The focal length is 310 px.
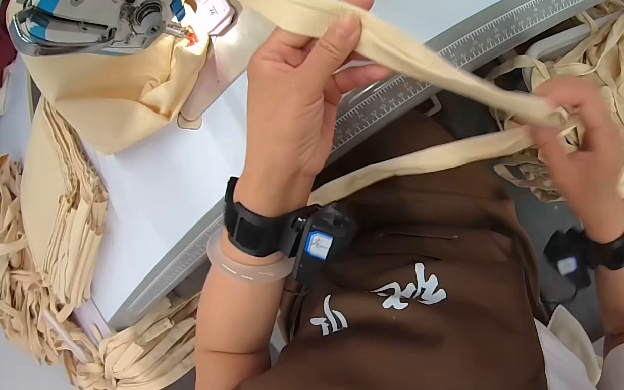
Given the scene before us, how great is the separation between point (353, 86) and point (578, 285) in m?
0.271

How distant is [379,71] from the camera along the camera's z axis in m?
0.183

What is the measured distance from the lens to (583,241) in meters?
0.186

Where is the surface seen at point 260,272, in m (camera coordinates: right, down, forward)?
(-0.044, 0.063, 0.250)

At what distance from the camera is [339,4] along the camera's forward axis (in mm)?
157

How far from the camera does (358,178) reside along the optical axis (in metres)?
0.316

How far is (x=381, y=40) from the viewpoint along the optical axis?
15.9 cm

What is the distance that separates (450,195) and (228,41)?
0.340 meters

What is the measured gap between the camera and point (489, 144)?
0.211m

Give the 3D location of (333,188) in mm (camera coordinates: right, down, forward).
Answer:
(23, -7, 335)

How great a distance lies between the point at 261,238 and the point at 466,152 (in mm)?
171

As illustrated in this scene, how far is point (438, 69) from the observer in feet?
0.508

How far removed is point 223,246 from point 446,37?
0.257m

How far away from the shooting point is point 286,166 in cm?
19.0

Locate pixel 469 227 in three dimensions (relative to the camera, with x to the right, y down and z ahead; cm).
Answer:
(19.5, 4.0, 35.3)

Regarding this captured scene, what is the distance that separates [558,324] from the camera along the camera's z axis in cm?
43.0
